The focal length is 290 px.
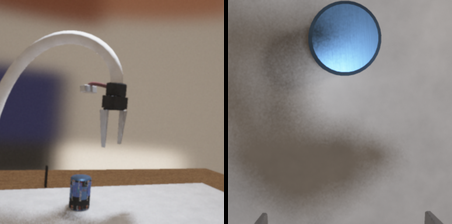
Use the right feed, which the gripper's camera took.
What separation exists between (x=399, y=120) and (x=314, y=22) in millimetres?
200

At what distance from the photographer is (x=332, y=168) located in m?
0.423

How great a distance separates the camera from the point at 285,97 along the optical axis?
0.402 metres

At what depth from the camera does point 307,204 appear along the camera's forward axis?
1.406 feet

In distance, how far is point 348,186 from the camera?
16.88 inches

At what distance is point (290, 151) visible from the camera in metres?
0.415

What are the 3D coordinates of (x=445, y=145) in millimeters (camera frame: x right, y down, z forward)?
(154, 49, 430)

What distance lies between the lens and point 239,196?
420 millimetres

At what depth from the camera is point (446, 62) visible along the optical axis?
411 millimetres

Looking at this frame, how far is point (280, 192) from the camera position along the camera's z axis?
1.388ft

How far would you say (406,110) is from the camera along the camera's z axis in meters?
0.417

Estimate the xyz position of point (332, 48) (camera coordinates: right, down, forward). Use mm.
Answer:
(-7, -63, 289)

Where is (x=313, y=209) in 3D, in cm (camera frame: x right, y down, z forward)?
(-3.9, 14.6, 43.1)
